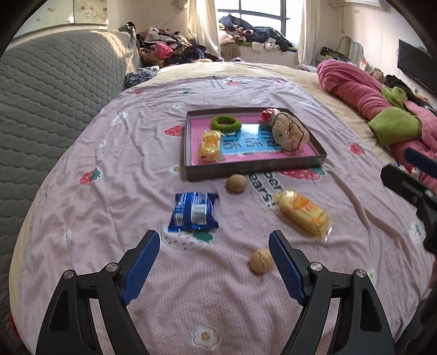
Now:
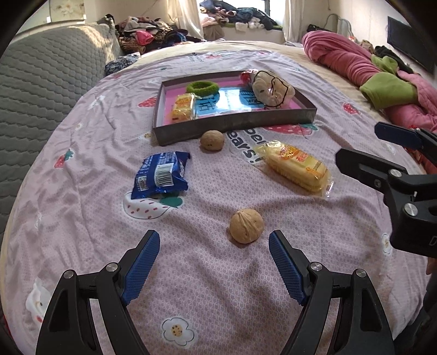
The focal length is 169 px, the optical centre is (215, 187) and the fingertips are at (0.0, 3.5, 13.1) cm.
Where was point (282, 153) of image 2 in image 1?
[294, 203]
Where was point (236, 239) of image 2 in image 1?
[255, 269]
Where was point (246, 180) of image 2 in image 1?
[264, 223]
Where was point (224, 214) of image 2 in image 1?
[246, 249]
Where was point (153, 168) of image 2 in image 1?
[189, 207]
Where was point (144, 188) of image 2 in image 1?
[180, 223]
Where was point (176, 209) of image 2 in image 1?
[209, 244]
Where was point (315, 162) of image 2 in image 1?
[319, 211]
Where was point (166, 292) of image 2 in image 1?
[199, 307]
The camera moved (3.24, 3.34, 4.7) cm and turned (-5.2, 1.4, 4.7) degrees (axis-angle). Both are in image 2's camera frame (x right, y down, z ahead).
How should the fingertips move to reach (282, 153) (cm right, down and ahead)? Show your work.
In image 1: (294, 203)
Lens distortion: too large to triangulate
Estimated depth ≈ 18.5 cm
Right of the camera ≈ 7.9 cm
Down from the camera ≈ -3.9 cm
Offset = (right, down, depth) - fingertips = (7.9, -3.9, 18.5) - (0.0, 3.5, 13.1) = (7.9, -7.4, 5.4) cm
Would the fingertips close on that exact spot? no
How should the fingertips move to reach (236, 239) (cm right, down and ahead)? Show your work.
In image 1: (255, 269)
Lens distortion: too large to triangulate
Estimated depth ≈ 14.8 cm
Right of the camera ≈ 1.9 cm
Down from the camera ≈ 4.7 cm
Offset = (right, down, depth) - fingertips = (1.9, 4.7, 14.8) - (0.0, 3.5, 13.1) = (1.9, 1.2, 1.7) cm
Would the fingertips close on that exact spot? maybe
